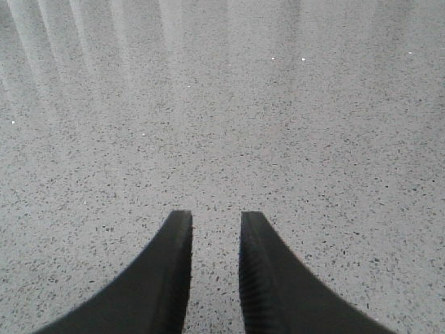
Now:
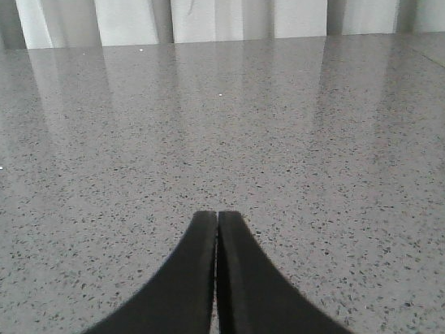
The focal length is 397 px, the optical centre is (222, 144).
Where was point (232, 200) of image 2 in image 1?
[354, 212]
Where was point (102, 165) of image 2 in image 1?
[231, 145]
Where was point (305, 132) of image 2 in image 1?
[439, 137]
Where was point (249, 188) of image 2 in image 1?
[372, 201]
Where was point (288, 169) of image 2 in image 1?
[415, 184]
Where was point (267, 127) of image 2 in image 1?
[397, 124]
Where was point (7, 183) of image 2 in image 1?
[152, 151]
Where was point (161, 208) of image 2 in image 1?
[285, 207]
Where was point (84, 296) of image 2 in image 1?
[221, 285]
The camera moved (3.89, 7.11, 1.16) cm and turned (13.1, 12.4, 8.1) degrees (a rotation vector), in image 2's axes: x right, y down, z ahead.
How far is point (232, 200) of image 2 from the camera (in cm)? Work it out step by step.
Match in image 1: (354, 212)
Lens distortion: small
Without the rotation = (354, 212) rotated by (-13.1, -12.4, -8.1) degrees = (283, 291)
Shift in y = 291 - 200 = 91 px
Pixels from centre = 291 - 144 = 147 px
Depth = (focal length * move down - pixels from centre * move ahead) / shift = (397 * 7.11 - 147 * 1.16) / 91 = (2822.67 - 170.52) / 91 = 2652.15 / 91 = 29.1 cm
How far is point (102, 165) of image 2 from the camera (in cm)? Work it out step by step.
Match in image 1: (231, 145)
Lens distortion: small
Without the rotation = (231, 145) rotated by (-13.1, -12.4, -8.1) degrees = (150, 243)
Shift in y = 243 - 165 = 78 px
Pixels from centre = 243 - 144 = 99 px
Depth = (focal length * move down - pixels from centre * move ahead) / shift = (397 * 7.11 - 99 * 1.16) / 78 = (2822.67 - 114.84) / 78 = 2707.83 / 78 = 34.7 cm
